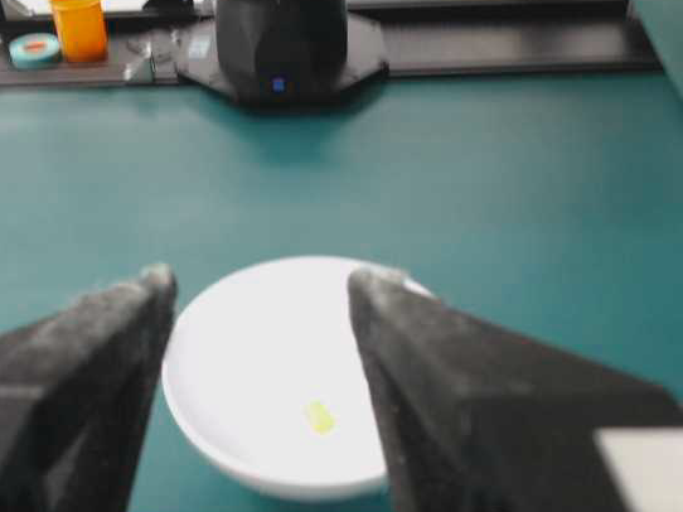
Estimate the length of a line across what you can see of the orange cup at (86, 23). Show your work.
Physical span ≈ 4.9 cm
Edge pixels: (56, 29), (104, 21)
Span in pixels = √((104 - 56)² + (29 - 21)²) = 49 px
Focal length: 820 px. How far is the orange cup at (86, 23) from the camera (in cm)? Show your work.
Distance = focal length · physical span / span in pixels = 820 · 4.9 / 49 = 82.0 cm
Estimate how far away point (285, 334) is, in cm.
46.6
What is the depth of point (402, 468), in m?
0.128
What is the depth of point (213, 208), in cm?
62.5
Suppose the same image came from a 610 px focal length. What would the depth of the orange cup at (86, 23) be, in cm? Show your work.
Distance = focal length · physical span / span in pixels = 610 · 4.9 / 49 = 61.0 cm
